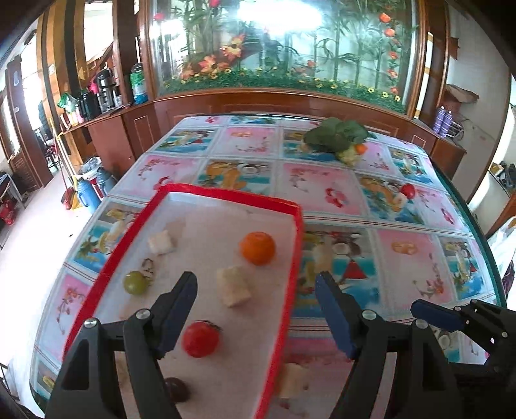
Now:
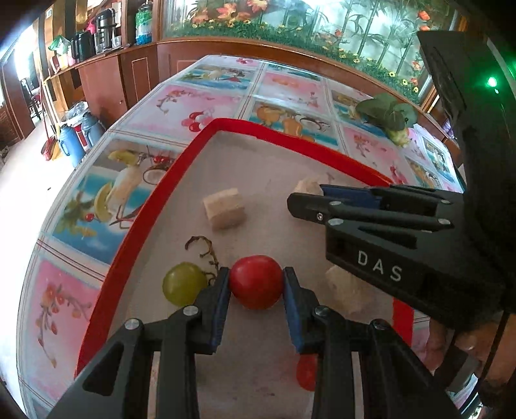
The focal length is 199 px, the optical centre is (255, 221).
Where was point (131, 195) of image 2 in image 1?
[118, 238]
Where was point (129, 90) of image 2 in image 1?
[135, 146]
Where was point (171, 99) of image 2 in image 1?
[148, 168]
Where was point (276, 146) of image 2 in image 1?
[205, 197]
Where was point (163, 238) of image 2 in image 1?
[131, 260]
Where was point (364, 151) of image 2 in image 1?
[298, 181]
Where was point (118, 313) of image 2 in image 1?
[103, 298]
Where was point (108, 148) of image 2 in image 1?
[107, 208]
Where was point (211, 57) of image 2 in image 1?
[186, 120]
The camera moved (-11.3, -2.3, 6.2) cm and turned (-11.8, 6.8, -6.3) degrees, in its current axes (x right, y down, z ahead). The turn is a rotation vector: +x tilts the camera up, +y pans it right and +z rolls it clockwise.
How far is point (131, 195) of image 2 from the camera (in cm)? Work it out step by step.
Same point in image 1: (118, 238)
Lens distortion: too large to triangulate
Estimated depth ≈ 14.4 cm
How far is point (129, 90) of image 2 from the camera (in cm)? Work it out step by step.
Same point in image 1: (135, 146)
Lens distortion: too large to triangulate
Estimated depth ≈ 85.5 cm
